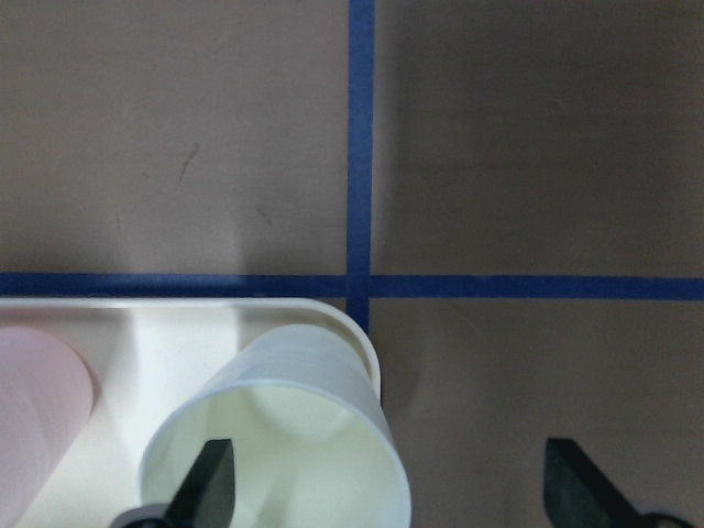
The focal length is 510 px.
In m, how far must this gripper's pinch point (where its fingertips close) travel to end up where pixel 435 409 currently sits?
0.073

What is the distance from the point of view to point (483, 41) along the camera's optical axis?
0.646 feet

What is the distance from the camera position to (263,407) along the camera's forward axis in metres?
0.226

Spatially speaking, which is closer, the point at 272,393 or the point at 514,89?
the point at 514,89

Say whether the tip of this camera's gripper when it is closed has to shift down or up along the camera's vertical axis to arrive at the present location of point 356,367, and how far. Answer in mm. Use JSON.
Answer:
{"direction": "up", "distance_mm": 19}

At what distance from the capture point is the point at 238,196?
0.684 ft

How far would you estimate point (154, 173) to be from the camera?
0.677 ft

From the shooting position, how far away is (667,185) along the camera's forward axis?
8.21 inches

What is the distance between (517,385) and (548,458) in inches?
3.32

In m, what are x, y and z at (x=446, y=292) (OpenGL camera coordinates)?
(0.039, -0.011, -0.218)

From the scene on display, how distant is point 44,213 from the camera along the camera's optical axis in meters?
0.210

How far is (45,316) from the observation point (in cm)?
21.5

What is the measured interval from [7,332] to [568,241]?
0.231m

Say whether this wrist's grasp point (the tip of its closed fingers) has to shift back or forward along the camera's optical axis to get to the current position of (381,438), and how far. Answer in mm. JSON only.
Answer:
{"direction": "back", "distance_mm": 21}

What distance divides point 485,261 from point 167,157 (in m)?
0.137

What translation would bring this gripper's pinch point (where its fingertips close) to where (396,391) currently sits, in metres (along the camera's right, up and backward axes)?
(0.006, 0.002, -0.066)

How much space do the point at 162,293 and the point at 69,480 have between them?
0.331ft

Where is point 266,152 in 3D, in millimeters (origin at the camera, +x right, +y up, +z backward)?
(-35, 46, -205)

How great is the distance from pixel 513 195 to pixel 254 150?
107 mm

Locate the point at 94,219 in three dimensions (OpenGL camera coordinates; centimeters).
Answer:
(-10.7, 1.9, -21.0)

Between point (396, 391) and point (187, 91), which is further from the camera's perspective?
point (396, 391)

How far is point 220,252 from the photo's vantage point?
0.700 feet

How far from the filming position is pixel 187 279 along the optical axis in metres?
0.216

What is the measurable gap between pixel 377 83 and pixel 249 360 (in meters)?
0.116

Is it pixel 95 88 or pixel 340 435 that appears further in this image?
pixel 340 435
